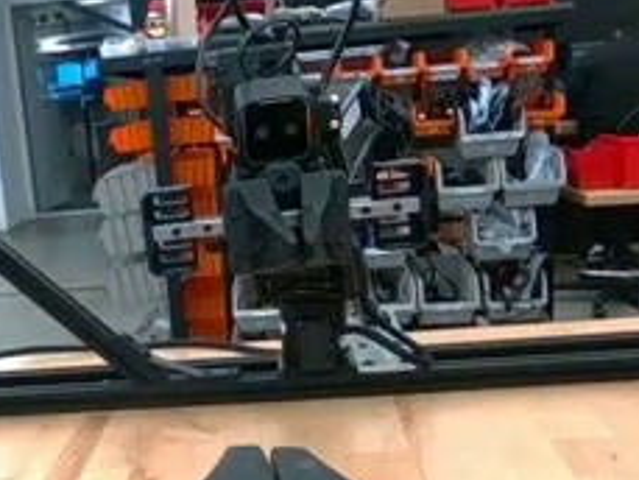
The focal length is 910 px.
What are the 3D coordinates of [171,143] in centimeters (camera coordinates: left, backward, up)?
(45.1, -271.2, 28.7)

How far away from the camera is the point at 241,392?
0.748 metres

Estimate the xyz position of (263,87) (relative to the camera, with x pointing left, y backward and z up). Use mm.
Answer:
(38, -594, 97)

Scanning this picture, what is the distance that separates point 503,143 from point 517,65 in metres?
0.199

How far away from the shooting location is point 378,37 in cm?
243.3

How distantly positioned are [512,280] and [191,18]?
125.7cm

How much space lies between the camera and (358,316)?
0.848 metres

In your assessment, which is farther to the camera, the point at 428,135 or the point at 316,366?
the point at 428,135

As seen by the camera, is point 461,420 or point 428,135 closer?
point 461,420

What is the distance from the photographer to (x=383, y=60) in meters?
2.522

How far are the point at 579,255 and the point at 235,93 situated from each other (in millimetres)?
2607

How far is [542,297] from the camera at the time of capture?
266.4cm

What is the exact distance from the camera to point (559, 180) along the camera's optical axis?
2.481 metres

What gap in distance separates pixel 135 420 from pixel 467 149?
185.0 centimetres

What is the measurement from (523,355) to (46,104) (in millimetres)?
4786

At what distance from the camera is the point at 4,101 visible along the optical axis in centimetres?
509.4

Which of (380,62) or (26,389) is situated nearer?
(26,389)

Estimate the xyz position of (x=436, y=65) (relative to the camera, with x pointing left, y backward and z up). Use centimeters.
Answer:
(-29.0, -247.0, 44.7)

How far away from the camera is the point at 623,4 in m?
4.320

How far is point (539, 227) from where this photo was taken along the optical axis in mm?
2596

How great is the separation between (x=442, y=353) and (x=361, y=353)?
0.239ft
